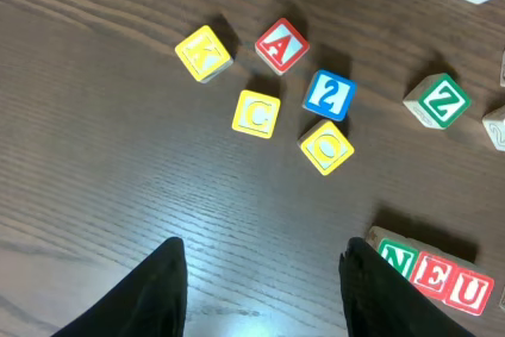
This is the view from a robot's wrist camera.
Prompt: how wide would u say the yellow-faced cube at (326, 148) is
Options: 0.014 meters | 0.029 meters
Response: 0.029 meters

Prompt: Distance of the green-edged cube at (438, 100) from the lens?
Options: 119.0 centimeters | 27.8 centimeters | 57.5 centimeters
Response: 27.8 centimeters

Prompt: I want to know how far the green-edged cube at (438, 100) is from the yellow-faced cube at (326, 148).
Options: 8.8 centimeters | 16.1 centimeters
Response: 8.8 centimeters

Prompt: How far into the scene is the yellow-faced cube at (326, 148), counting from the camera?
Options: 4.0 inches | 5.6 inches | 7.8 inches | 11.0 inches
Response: 11.0 inches

